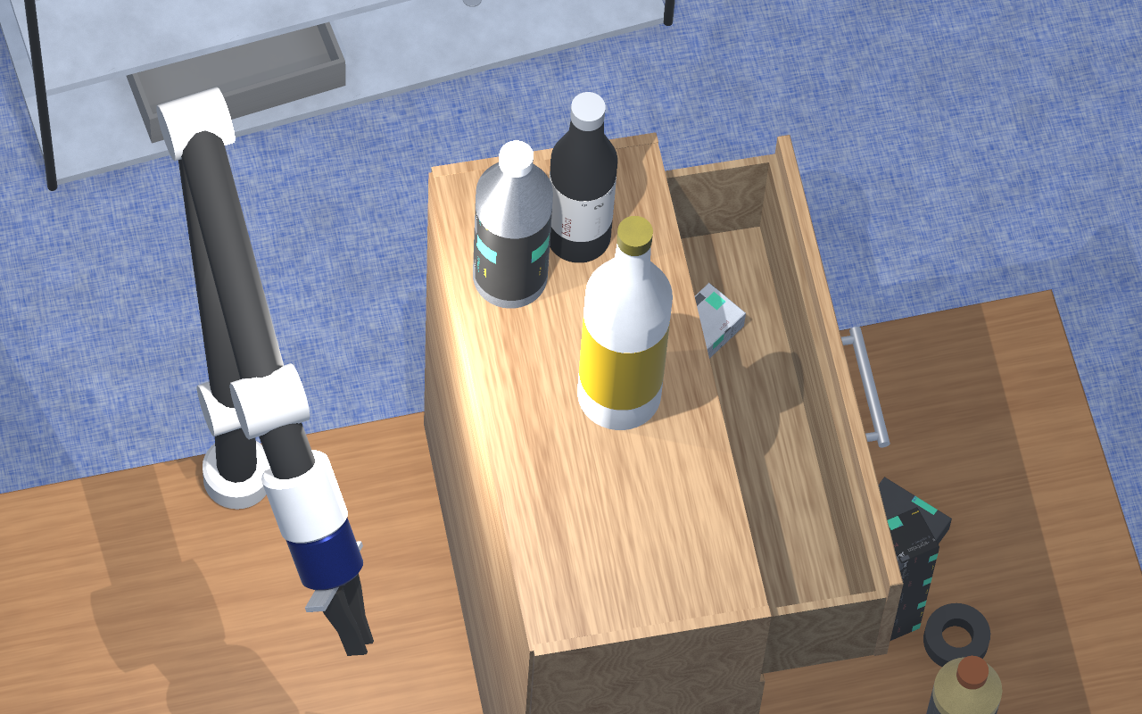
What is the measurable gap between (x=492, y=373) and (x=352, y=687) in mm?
541

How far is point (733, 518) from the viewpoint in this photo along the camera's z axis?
424.6 centimetres

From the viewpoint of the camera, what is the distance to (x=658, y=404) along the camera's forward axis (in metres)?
4.292

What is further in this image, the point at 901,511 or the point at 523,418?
the point at 901,511

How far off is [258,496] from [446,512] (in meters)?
0.194

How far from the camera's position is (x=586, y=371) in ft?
13.849

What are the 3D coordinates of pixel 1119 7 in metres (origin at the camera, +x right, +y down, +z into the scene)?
(0.694, -0.442, 6.025)

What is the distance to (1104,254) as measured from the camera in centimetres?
585.8

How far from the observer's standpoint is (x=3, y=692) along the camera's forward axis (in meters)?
4.705

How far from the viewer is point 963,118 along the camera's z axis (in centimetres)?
594.1

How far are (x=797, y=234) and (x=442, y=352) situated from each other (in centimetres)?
36.8

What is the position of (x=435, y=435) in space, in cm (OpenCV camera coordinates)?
(-13.5, 7.9, 474.5)

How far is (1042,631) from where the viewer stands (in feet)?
15.671

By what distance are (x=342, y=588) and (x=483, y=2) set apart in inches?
71.14

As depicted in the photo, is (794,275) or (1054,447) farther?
(1054,447)

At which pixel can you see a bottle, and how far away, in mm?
(965, 688), 4603 mm

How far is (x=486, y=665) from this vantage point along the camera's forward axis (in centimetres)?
459.7

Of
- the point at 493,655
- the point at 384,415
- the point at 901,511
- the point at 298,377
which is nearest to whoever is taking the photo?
the point at 298,377
